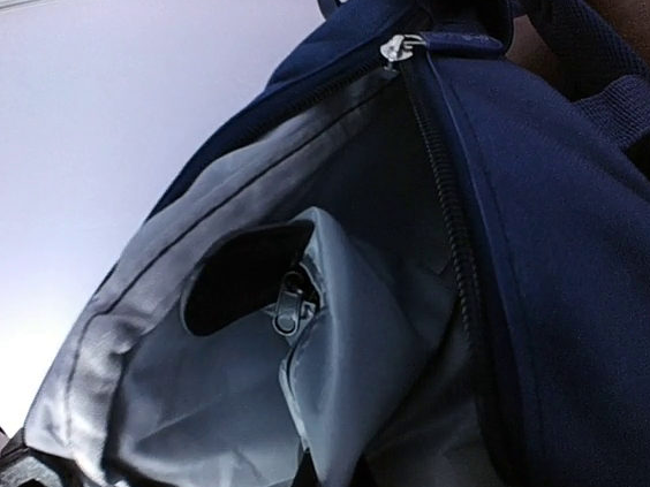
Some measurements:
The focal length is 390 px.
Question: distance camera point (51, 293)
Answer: 502 mm

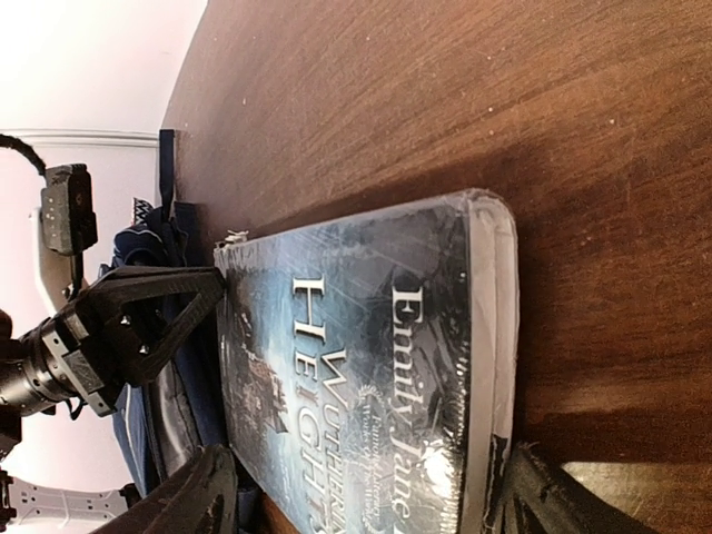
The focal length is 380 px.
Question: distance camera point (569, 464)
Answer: 79 mm

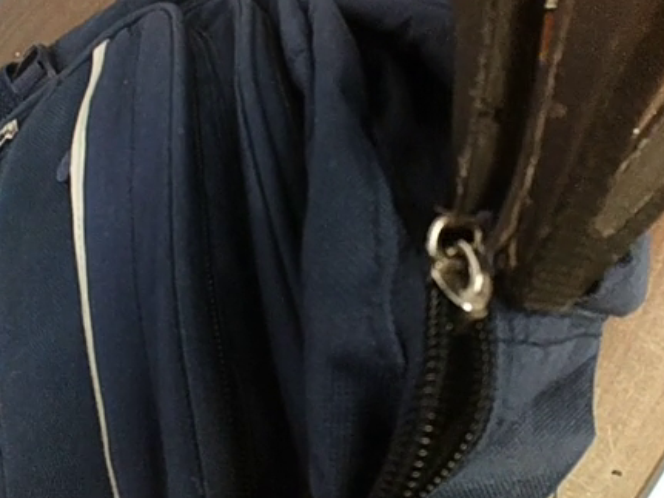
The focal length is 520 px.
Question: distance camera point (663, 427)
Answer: 206 mm

